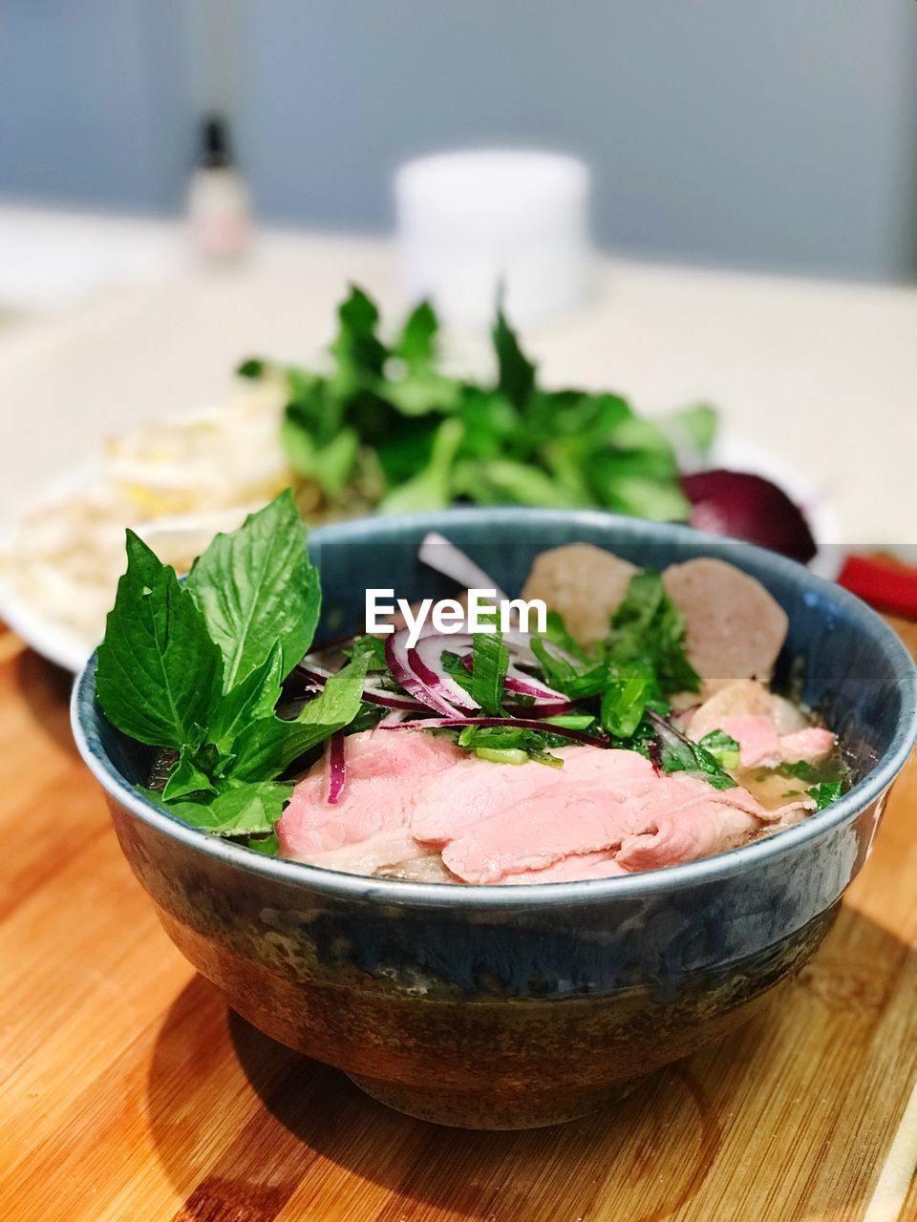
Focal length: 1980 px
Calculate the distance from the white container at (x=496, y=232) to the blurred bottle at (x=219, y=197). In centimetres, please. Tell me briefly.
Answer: Straight line: 28.4 cm.
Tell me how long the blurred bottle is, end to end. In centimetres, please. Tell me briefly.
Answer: 8.8 cm.
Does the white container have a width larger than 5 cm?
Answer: Yes
